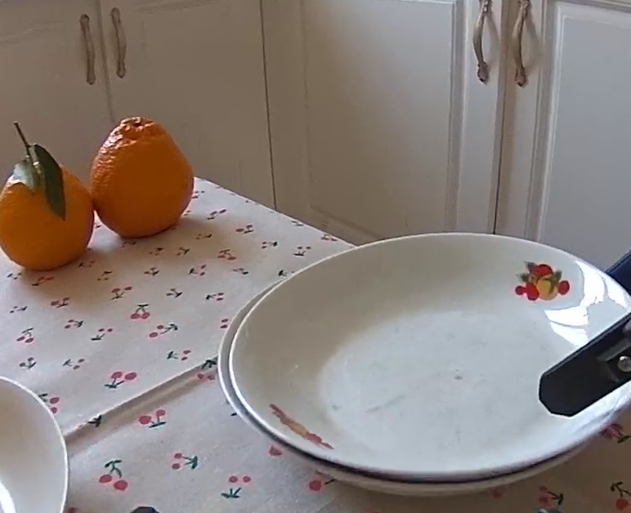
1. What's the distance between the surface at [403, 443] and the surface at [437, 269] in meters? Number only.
0.110
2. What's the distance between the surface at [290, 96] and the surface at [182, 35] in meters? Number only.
0.277
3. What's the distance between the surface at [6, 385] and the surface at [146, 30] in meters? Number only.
1.053
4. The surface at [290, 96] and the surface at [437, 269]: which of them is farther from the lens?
surface at [290, 96]
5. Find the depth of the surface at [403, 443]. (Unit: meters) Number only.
0.229
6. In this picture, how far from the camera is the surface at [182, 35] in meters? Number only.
1.199
